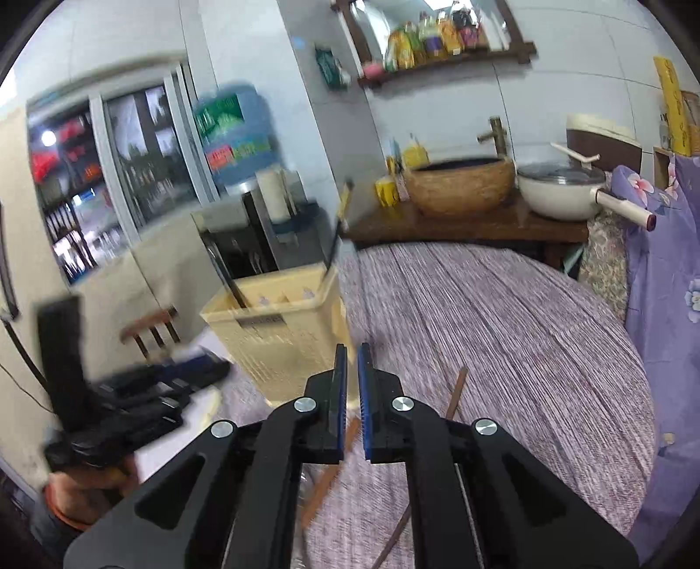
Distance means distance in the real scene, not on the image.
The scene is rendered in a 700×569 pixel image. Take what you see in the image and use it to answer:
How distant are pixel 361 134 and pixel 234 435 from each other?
115.8cm

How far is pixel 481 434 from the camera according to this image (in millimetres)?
62

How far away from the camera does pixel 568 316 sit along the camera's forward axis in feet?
0.961

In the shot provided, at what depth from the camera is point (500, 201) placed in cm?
69.3

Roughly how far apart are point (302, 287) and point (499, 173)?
2.140 feet

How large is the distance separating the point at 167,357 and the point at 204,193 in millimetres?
700

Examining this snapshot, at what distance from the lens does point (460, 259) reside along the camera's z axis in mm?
524

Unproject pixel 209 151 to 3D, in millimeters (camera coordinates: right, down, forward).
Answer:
(-505, -471, 786)

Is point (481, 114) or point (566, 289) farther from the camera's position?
point (481, 114)

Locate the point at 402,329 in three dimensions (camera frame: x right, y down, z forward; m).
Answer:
(0.077, 0.070, 0.393)

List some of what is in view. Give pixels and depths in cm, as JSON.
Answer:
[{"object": "holder", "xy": [280, 324], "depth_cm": 23.6}]

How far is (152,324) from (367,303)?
73.8 cm

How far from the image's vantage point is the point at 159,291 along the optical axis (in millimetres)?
846

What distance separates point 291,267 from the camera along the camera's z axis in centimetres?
97.8

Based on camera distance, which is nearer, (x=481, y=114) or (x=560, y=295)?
(x=560, y=295)

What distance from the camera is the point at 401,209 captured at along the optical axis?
965 mm

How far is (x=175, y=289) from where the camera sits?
35.64 inches

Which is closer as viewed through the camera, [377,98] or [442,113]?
[442,113]
